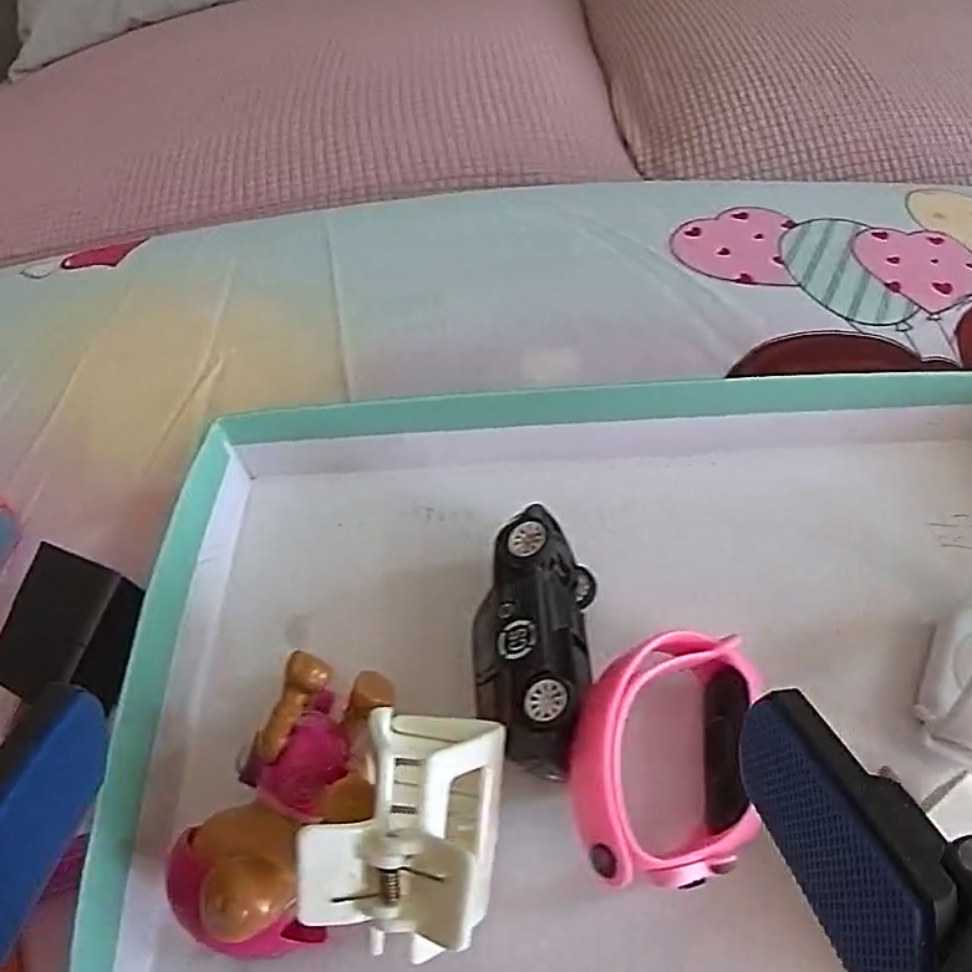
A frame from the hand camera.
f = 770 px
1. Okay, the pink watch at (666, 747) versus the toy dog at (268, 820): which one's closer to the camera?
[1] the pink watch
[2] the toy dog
[2]
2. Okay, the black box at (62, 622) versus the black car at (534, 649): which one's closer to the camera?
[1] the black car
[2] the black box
[1]
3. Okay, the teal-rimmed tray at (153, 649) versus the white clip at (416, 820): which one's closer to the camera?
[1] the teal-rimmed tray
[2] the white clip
[2]
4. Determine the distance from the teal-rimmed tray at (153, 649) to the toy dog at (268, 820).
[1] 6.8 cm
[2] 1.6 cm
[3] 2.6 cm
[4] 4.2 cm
[1]
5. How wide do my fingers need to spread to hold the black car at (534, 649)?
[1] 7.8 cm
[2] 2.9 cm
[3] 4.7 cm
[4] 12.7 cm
[2]
